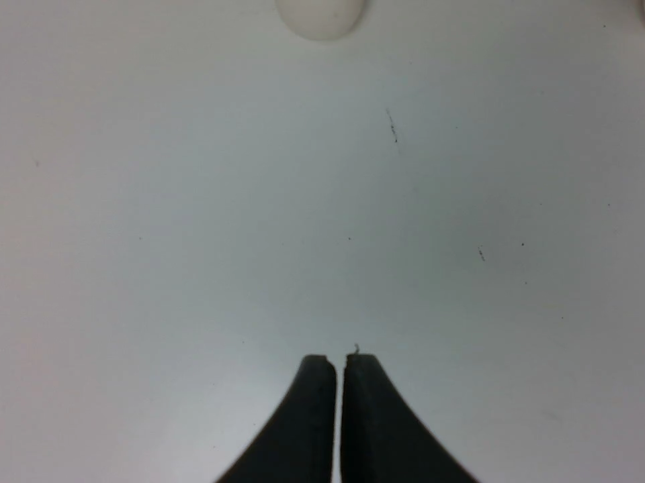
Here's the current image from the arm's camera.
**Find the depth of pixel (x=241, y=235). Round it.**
~28 centimetres

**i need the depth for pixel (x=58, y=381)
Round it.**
~28 centimetres

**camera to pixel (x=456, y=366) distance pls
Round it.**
~27 centimetres

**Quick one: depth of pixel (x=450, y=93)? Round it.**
~28 centimetres

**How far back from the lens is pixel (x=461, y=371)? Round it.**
~27 centimetres

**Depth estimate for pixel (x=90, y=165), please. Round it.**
~29 centimetres

